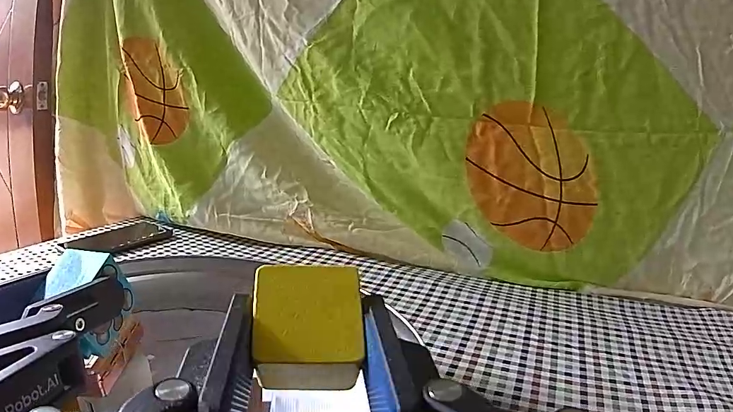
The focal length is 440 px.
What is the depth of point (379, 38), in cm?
45.0
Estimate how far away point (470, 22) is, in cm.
40.4
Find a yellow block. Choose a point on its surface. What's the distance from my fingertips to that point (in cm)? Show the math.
Where the fingertips would meet: at (307, 314), depth: about 12.9 cm
Yellow block: at (308, 341), depth: about 10.3 cm
Forward = object depth - fingertip depth = 10.3 - 12.9 = -2.6 cm
Right of the fingertips: about 0.0 cm
Down from the fingertips: about 0.0 cm
Distance = sqrt(forward^2 + right^2 + down^2) = sqrt((-2.6)^2 + 0.0^2 + 0.0^2) = 2.6 cm
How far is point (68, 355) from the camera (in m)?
0.104
